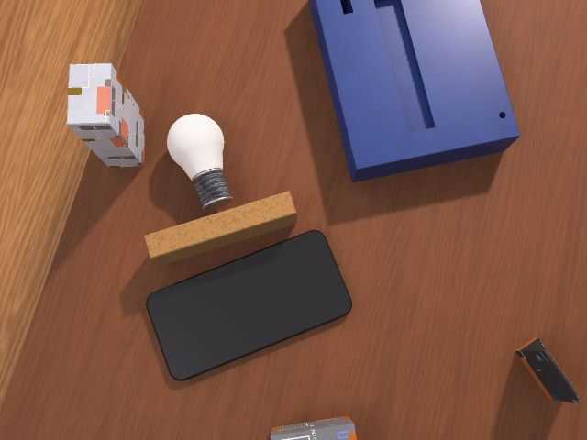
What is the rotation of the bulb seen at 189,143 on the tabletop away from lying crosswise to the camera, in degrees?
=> 69
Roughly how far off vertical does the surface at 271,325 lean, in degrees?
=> 90
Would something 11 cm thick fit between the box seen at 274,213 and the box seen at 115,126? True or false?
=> false
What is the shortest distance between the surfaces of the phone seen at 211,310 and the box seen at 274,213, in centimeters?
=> 1
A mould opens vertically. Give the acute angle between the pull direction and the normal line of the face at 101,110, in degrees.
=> 0
